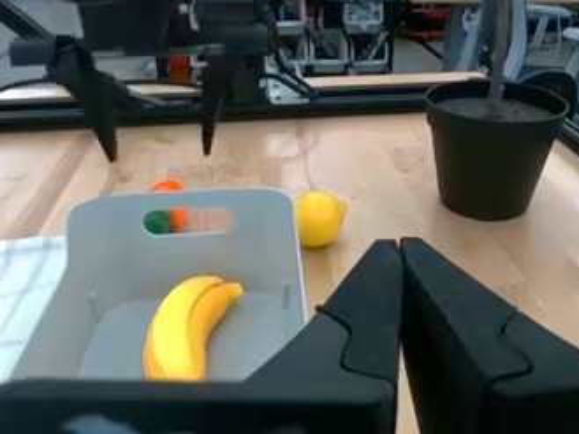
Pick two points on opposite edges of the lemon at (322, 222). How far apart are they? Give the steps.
Physical span: about 4.2 cm
Edges: (322, 192), (322, 246)
Apparent span = 246 - 192 = 54 px
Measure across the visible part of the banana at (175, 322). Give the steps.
Physical span: about 3.2 cm
Edges: (155, 313), (206, 336)
Apparent span = sqrt((206 - 155)^2 + (336 - 313)^2) = 56 px
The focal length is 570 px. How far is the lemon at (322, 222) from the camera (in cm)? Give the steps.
Depth = focal length * physical span / apparent span = 570 * 4.2 / 54 = 44.3 cm
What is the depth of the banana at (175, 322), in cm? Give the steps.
Depth = focal length * physical span / apparent span = 570 * 3.2 / 56 = 32.6 cm
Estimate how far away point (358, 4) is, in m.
2.359
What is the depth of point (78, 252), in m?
0.346
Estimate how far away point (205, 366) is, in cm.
32.3
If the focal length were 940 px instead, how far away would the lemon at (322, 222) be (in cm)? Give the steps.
Depth = focal length * physical span / apparent span = 940 * 4.2 / 54 = 73.1 cm
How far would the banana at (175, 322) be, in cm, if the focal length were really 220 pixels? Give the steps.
Depth = focal length * physical span / apparent span = 220 * 3.2 / 56 = 12.6 cm
